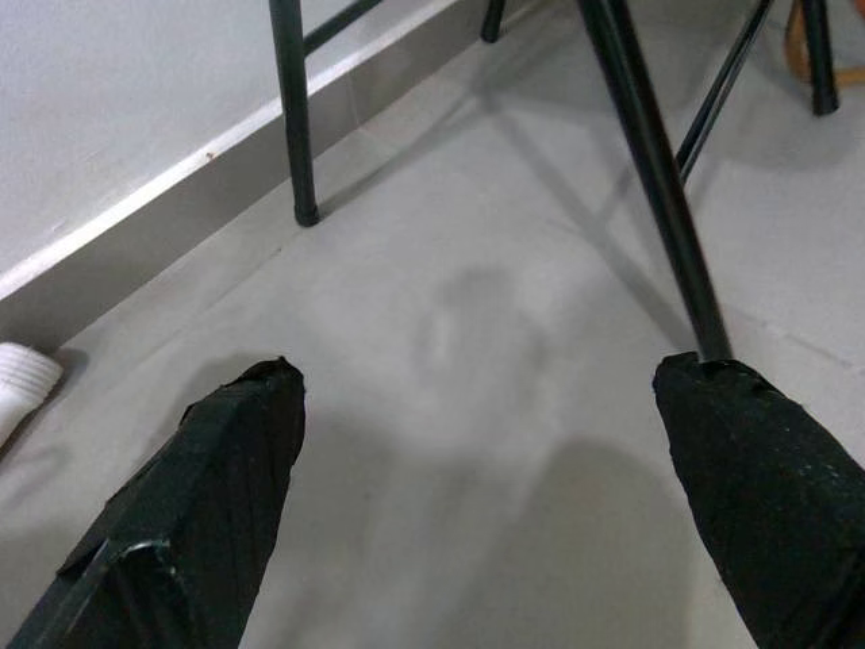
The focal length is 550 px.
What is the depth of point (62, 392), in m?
0.50
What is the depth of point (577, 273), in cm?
51.6
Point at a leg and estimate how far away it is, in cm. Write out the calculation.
Position in the image: (608, 19)
Opposite edges: (642, 183), (677, 170)
Size in pixels = √((677 - 642)² + (183 - 170)²) = 37 px
Actual size ≈ 2.1 cm
Depth = focal length × actual size / size in pixels = 550 × 2.1 / 37 = 31.2 cm
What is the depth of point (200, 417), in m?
0.07
